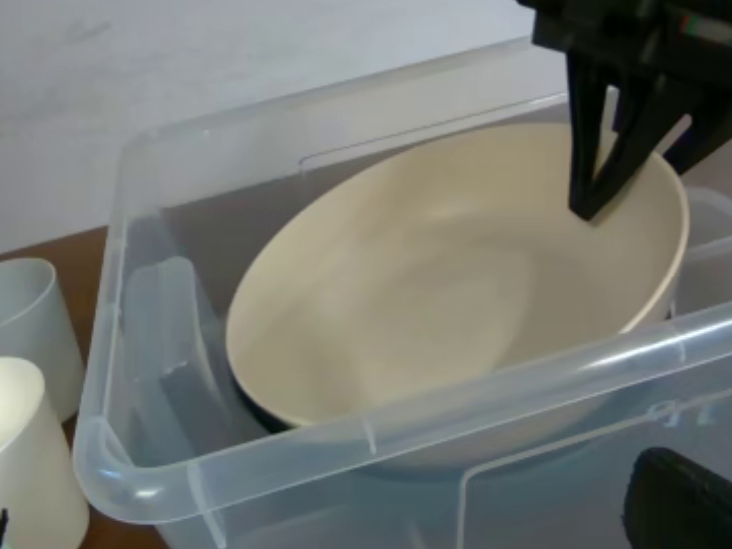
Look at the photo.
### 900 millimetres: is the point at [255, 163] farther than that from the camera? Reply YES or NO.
NO

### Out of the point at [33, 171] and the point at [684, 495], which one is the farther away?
the point at [33, 171]

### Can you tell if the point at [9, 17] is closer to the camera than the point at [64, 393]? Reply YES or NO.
NO

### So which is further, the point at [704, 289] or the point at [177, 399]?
the point at [704, 289]

